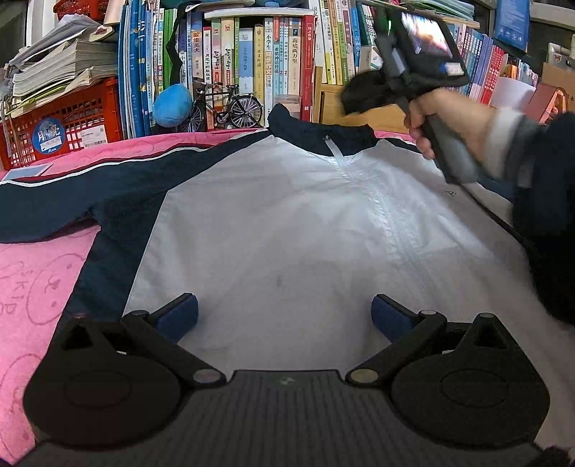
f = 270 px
how far away is the surface at (255, 286) from the camera in this shot
Measure in centimetres. Round it. Use a full sentence.
The camera's distance to the surface at (255, 286) comes out to 16 centimetres.
Which of the surface at (267, 326) and the surface at (308, 240) is at the front, depth-wise? Use a full sentence.
Looking at the surface at (267, 326) and the surface at (308, 240), the camera sits closer to the surface at (267, 326).
Is the jacket at pixel (288, 223) nearer to the point the photo was taken from than the surface at (382, 121)? Yes or no?
yes
What's the distance from my viewpoint to the surface at (362, 227)? Measure in centimetres. Round it. Use a full sentence.
From the lens, the surface at (362, 227) is about 21 centimetres away.
How far into the scene is the surface at (396, 308), counting from the camera? Measure in centimetres. Round it. Use a full sentence.
The surface at (396, 308) has a depth from the camera of 11 centimetres.
What distance is the surface at (154, 22) from the camera at? Measure in centimetres. Round it. Use a full sentence.
In camera coordinates, the surface at (154, 22) has a depth of 31 centimetres.
What's the spatial distance between the surface at (308, 240) and the surface at (267, 326)? Measure in centimetres. Round it. Use a full sentence.
Going straight from the surface at (308, 240) to the surface at (267, 326) covers 7 centimetres.
